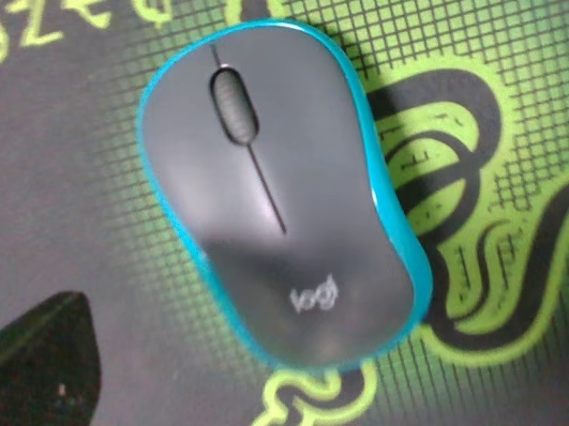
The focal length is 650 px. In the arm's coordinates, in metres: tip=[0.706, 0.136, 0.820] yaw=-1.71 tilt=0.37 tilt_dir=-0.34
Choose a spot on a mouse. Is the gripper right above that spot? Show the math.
Mouse: pixel (281, 202)
Where the gripper would land: (345, 303)
Offset right in the picture ≈ -0.014 m
Offset up in the picture ≈ 0.023 m
Picture right, in the arm's axes = (cos(yaw), sin(yaw)) = (cos(-1.71), sin(-1.71)) = (-0.139, -0.990)
Picture up, in the arm's axes = (-sin(yaw), cos(yaw)) = (0.990, -0.139)
Move = offset right * picture right + offset up * picture up = -0.014 * (-0.139, -0.990) + 0.023 * (0.990, -0.139) = (0.025, 0.011) m
New position = tip + move = (0.706, 0.136) + (0.025, 0.011) = (0.731, 0.147) m
Distance to move = sqrt(0.025^2 + 0.011^2) = 0.027 m
Lined up (within 0.02 m)? 0.027 >= 0.02, so no
